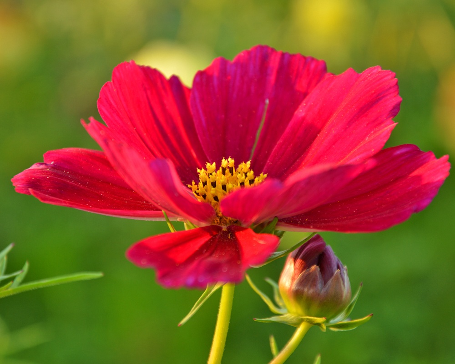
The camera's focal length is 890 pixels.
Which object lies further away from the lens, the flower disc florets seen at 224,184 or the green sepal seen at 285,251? The more distant is the flower disc florets.
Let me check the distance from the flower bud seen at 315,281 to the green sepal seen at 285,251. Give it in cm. Roughly 1.5 centimetres.
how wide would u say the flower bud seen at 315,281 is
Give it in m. That'd be about 0.011 metres.
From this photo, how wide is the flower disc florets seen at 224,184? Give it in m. Approximately 0.012 metres.
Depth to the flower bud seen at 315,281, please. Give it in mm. Estimated at 139 millimetres.
